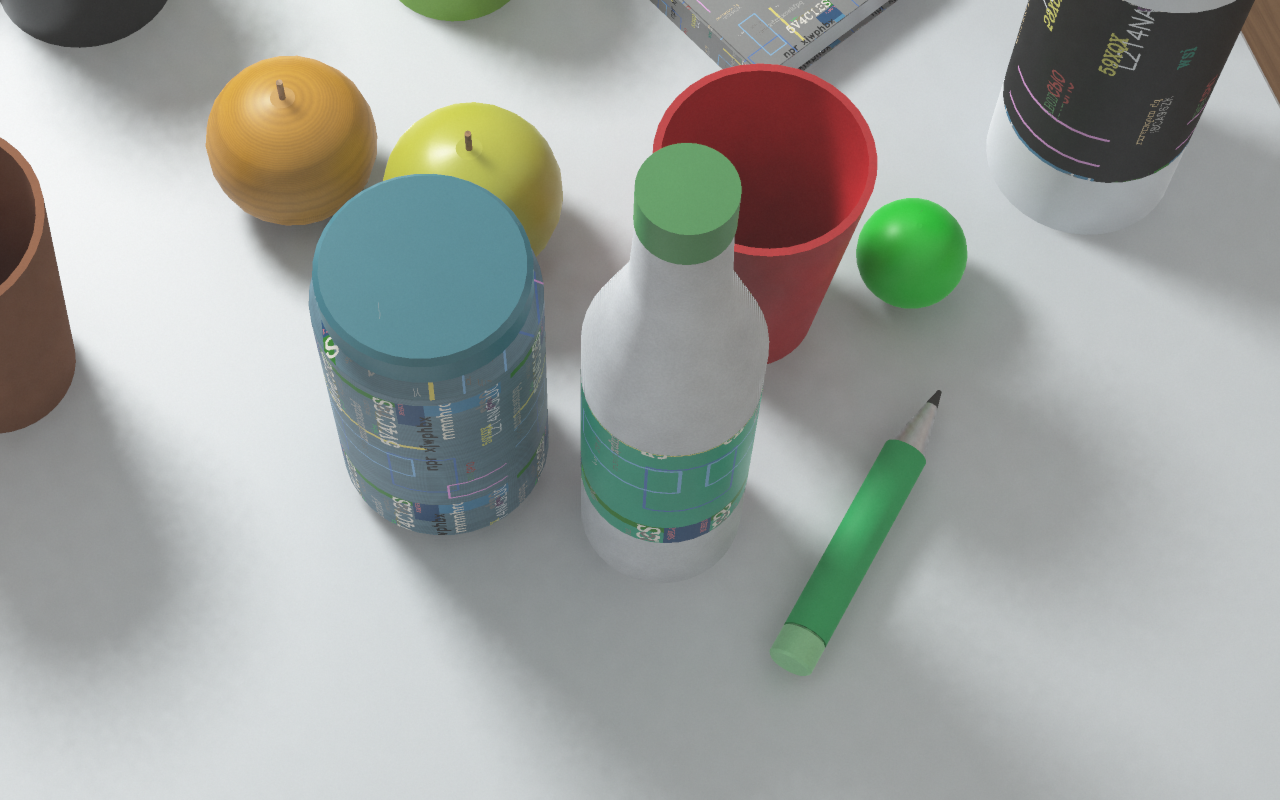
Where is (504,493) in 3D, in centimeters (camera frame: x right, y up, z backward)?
(-4.9, -3.4, -79.0)

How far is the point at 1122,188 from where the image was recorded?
0.84 m

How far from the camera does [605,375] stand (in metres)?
0.68

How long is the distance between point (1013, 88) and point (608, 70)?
0.560 ft

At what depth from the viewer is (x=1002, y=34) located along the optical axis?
915 mm

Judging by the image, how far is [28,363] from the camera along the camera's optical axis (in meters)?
0.78

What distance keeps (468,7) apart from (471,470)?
23.7 centimetres

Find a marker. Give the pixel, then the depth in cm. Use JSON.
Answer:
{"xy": [854, 545], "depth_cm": 79.5}

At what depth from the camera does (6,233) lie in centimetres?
80.3

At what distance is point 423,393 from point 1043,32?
0.27 metres

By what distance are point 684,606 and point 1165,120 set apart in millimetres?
251

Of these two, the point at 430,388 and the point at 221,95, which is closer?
the point at 430,388

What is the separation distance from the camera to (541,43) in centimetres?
90.8

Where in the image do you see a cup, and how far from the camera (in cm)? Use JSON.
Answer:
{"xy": [784, 179], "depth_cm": 82.3}

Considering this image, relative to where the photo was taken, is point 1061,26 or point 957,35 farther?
point 957,35

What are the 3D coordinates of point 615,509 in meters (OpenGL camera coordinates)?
(-0.009, -0.038, -0.757)

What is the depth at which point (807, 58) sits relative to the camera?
35.58 inches

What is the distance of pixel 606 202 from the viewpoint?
0.88 metres
